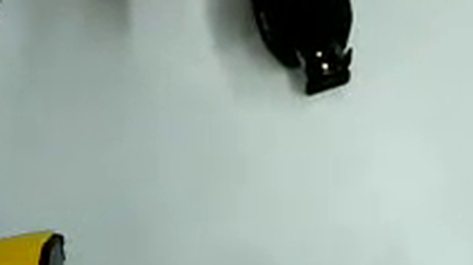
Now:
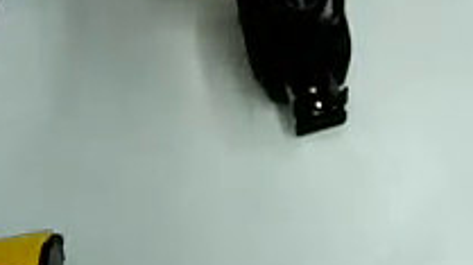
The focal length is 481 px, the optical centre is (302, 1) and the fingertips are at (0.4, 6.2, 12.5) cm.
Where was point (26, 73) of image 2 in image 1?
[38, 63]
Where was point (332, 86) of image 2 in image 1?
[337, 49]
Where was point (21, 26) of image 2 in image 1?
[32, 14]
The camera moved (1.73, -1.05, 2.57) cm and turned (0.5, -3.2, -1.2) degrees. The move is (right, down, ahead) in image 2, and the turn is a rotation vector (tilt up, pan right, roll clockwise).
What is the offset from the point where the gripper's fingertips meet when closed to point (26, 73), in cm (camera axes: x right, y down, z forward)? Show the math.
Match in image 1: (38, 63)
Lens distortion: too large to triangulate
Depth by eye ≈ 24.3 cm
Right of the camera ≈ -16.0 cm
Down from the camera ≈ 4.1 cm
From the fingertips = (right, down, depth) - fingertips = (-16.0, 4.1, 24.3) - (0.4, 6.2, 12.5) = (-16.4, -2.1, 11.8) cm
Between the fingers? no
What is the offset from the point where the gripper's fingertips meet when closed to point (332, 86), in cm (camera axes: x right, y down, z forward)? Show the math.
Match in image 1: (337, 49)
Lens distortion: small
With the camera's turn undone = (337, 49) rotated by (-0.5, 3.2, 1.2) degrees = (363, 55)
Parallax in x = 363 - 332 = 31 px
Pixels from centre = 363 - 302 = 61 px
Depth = (focal length * move right - pixels from centre * move ahead) / parallax = (481 * 1.73 - 61 * 2.57) / 31 = (832.13 - 156.77) / 31 = 675.36 / 31 = 21.8 cm
Right of the camera = (x - centre x) * depth / focal length = (332 - 302) * 21.8 / 481 = 1.4 cm
Down from the camera = (y - centre y) * depth / focal length = (86 - 1) * 21.8 / 481 = 3.9 cm
From the fingertips = (right, down, depth) - fingertips = (1.4, 3.9, 21.8) - (0.4, 6.2, 12.5) = (1.0, -2.3, 9.3) cm
Between the fingers? no
